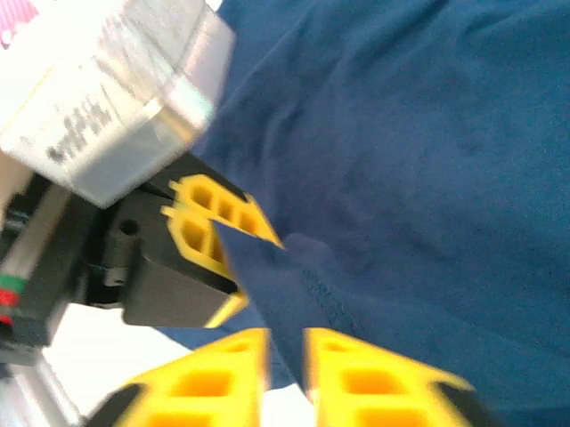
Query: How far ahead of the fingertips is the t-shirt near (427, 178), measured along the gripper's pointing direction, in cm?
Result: 12.8 cm.
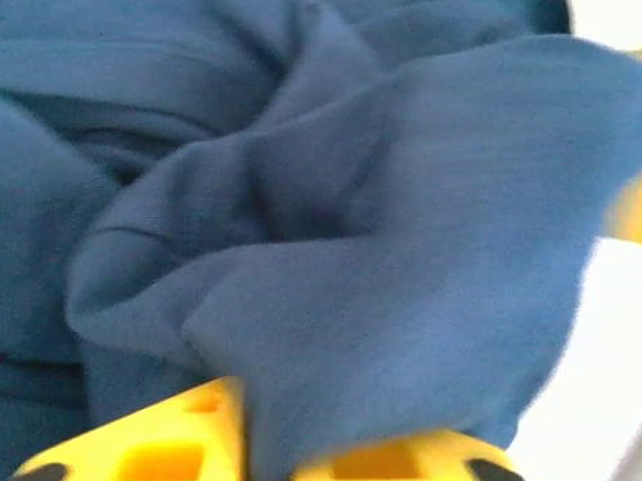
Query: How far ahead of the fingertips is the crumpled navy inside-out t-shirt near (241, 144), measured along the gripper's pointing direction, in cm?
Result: 6.6 cm.
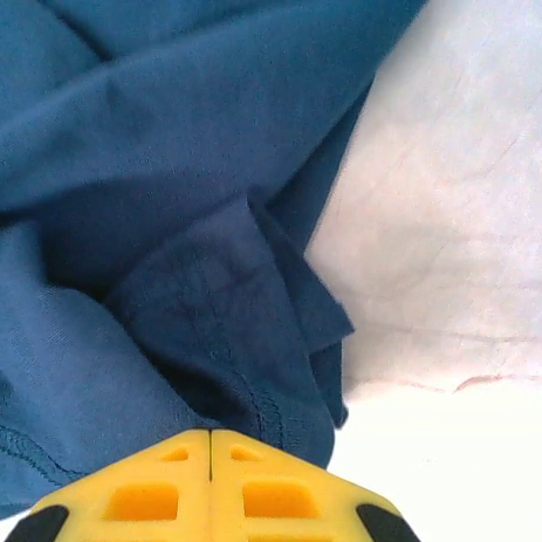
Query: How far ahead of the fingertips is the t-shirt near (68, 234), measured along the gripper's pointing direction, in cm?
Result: 7.1 cm.
